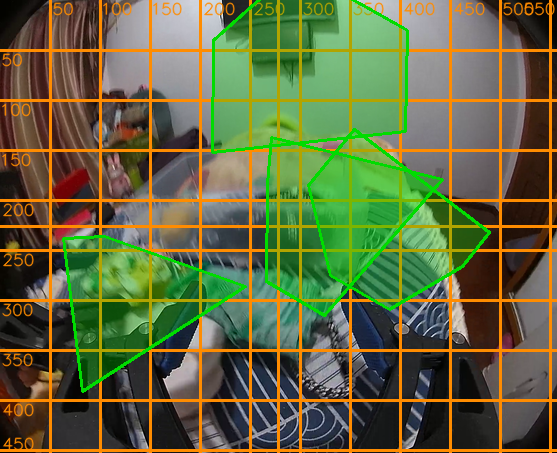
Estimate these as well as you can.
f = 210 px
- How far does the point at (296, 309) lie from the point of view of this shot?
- 13.6 centimetres
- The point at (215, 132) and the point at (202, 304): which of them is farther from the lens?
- The point at (215, 132)
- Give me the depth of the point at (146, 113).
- 127.0 centimetres
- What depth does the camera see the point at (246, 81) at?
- 121.4 centimetres
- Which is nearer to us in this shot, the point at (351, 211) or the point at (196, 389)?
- The point at (196, 389)
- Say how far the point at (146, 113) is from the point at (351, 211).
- 177.6 centimetres
